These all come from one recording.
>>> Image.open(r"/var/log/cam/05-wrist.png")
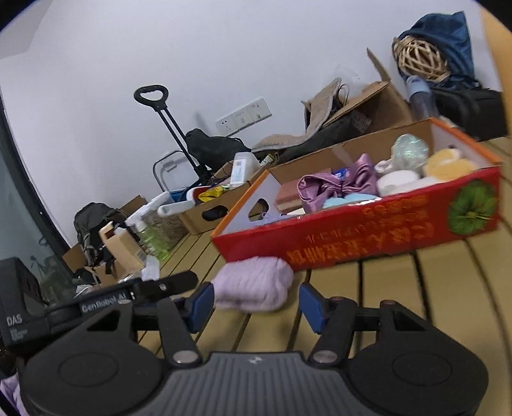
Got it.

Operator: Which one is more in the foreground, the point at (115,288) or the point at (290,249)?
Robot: the point at (115,288)
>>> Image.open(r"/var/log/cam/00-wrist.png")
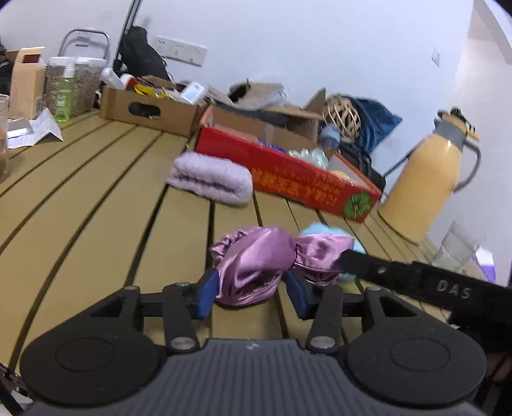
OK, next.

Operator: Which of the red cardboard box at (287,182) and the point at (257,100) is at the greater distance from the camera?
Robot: the point at (257,100)
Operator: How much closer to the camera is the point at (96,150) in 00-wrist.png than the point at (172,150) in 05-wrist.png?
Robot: 88.1 cm
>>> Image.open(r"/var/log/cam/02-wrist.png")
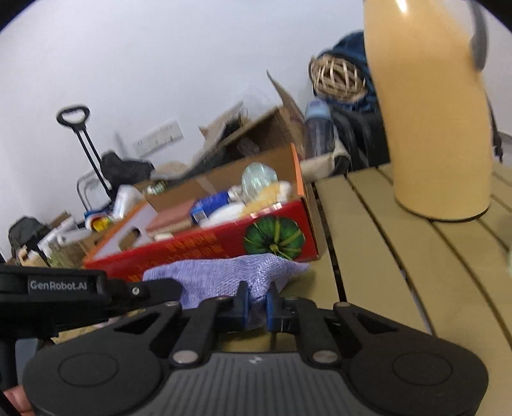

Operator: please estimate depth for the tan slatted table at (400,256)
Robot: 19.0 cm
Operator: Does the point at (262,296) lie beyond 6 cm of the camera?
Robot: yes
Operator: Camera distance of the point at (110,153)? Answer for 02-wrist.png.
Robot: 80.6 cm
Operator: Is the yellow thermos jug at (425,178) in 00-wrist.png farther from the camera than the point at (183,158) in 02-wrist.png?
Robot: no
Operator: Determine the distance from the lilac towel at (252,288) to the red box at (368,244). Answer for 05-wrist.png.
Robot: 12.0 cm
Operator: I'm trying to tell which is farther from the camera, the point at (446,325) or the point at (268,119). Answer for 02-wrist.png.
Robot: the point at (268,119)
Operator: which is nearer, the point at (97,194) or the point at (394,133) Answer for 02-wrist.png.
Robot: the point at (394,133)
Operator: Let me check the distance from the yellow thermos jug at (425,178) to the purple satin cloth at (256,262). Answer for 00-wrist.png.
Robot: 47.1 cm
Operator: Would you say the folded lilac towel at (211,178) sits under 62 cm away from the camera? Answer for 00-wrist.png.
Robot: yes
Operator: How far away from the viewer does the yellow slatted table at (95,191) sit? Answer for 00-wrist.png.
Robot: 21.5 cm
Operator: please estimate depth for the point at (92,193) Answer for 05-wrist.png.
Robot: 152.9 cm
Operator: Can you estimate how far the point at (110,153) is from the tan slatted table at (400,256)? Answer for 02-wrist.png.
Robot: 101.1 cm
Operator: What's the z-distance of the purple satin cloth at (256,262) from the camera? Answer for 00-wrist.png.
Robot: 14.9 cm
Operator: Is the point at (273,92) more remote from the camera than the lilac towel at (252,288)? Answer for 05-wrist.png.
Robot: yes
